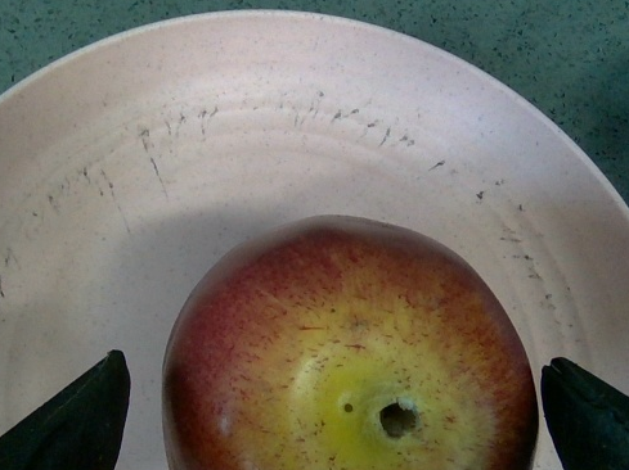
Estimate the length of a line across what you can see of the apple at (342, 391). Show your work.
Physical span: about 6.8 cm
Edges: (162, 391), (534, 391)
Span in the image = 534 - 162 = 372 px
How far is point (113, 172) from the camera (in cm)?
16.9
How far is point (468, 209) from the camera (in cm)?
17.8
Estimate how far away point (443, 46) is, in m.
0.216
